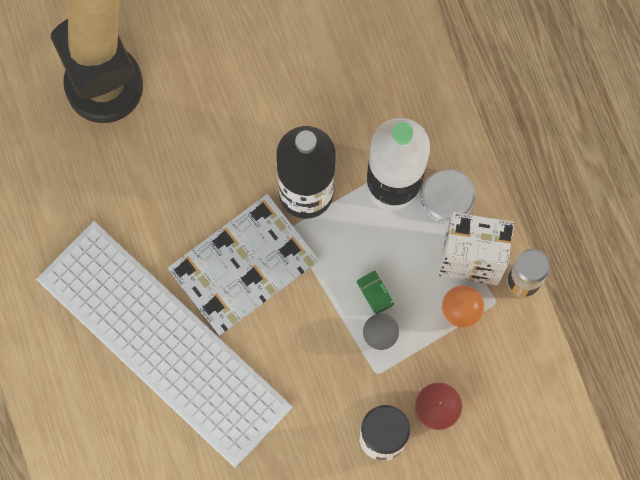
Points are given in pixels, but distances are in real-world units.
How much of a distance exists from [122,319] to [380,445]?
1.510 ft

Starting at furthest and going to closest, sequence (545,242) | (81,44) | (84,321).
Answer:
(545,242)
(84,321)
(81,44)

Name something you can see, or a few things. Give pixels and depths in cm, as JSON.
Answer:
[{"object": "can", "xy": [384, 432], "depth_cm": 282.8}, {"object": "keyboard", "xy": [164, 344], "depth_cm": 294.8}]

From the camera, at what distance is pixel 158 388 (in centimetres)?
293.6

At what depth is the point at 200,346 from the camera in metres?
2.948

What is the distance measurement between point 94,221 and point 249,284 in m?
0.267

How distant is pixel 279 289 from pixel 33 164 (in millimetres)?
446

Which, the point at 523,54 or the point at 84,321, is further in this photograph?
the point at 523,54

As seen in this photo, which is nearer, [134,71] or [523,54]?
[134,71]

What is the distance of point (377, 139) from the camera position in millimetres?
2780

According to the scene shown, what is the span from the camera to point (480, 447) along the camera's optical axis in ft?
9.625

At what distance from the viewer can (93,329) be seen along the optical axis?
2955 millimetres

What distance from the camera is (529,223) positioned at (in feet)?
12.282

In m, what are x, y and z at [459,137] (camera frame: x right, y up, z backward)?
(0.225, 0.165, -3.040)

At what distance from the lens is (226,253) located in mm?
2986

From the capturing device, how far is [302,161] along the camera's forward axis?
2.747 metres

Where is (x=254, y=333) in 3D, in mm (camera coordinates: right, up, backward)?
(-103, -147, -2970)

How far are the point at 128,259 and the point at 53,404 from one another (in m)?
0.255
